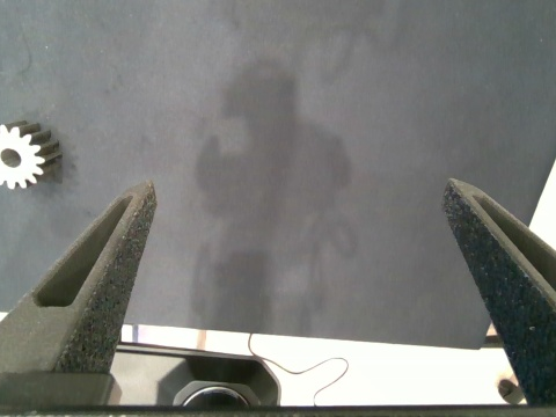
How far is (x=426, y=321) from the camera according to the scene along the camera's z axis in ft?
1.317

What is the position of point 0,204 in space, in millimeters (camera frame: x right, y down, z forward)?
(-250, -4, 327)

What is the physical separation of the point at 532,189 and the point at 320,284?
0.218 metres

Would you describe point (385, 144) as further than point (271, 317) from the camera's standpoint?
No

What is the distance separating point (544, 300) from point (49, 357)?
97mm

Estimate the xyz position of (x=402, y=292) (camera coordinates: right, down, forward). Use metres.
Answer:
(0.127, 0.086, 0.388)

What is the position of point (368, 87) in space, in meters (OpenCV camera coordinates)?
(0.076, -0.101, 0.317)

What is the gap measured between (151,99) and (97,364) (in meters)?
0.266

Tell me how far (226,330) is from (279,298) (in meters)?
0.067

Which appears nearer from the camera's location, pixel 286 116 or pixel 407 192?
pixel 286 116

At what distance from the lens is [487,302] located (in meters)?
0.102

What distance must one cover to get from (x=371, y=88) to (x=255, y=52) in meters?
0.101

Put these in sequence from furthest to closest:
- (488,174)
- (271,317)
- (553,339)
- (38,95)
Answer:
(271,317), (488,174), (38,95), (553,339)

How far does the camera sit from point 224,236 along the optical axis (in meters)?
0.353

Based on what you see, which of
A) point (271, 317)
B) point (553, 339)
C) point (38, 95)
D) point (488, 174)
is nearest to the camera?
point (553, 339)

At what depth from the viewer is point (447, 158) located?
34.2 centimetres

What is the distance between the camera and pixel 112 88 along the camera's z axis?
30.2 cm

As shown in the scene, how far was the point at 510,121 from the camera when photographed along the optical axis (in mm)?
335

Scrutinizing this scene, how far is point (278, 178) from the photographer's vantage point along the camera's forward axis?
33.8 centimetres

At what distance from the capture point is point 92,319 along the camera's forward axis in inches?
3.05

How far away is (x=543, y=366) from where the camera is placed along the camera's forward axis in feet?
0.264

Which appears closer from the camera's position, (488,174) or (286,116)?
(286,116)

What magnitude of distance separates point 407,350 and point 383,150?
0.248 meters
